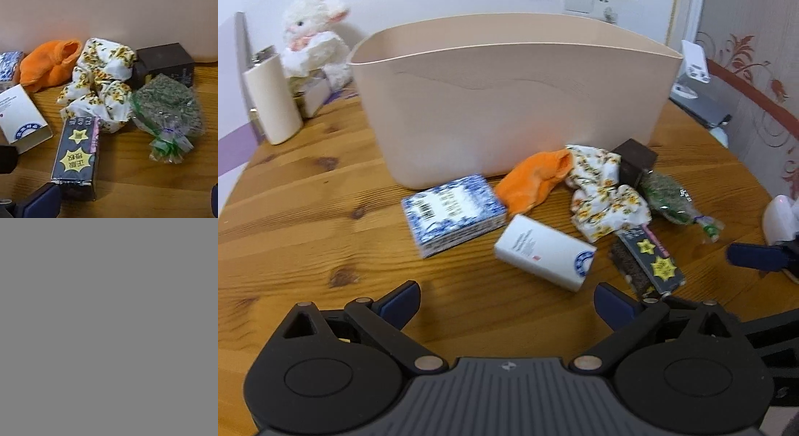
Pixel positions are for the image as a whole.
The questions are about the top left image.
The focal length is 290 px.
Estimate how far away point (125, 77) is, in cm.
22.9
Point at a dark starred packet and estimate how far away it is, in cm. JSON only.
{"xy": [75, 154], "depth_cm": 17.2}
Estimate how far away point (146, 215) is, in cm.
16.6
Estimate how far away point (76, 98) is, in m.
0.21
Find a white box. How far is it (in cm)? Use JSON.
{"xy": [20, 118], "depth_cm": 20.6}
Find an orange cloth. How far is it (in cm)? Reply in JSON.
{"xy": [52, 65], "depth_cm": 23.9}
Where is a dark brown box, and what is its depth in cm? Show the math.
Pixel: (164, 65)
Opposite edges: (133, 66), (195, 64)
Apparent size = sqrt((195 - 133)**2 + (66 - 64)**2) = 62 px
Real size ~ 4.9 cm
Depth = focal length * real size / apparent size = 290 * 4.9 / 62 = 22.9 cm
